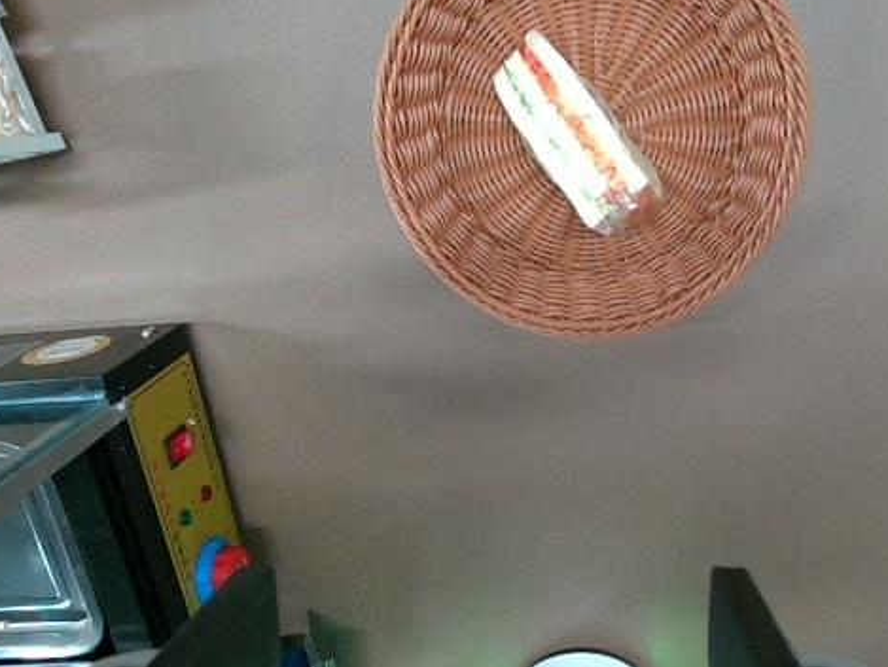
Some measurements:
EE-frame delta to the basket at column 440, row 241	left 6.8 centimetres, up 6.3 centimetres and forward 38.7 centimetres
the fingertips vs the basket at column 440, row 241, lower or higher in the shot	lower
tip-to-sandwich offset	right 2.9 centimetres, up 13.0 centimetres and forward 31.4 centimetres
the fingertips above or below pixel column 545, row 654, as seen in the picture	above
